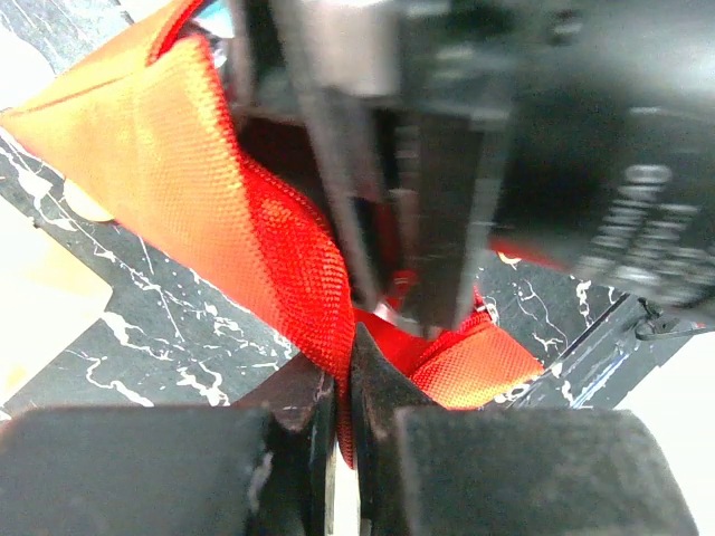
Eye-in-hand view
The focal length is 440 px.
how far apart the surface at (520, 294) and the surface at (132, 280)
approx. 352 mm

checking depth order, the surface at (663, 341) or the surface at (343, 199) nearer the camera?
the surface at (343, 199)

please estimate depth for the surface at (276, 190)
approx. 99 mm

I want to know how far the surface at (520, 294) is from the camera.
approx. 440 mm

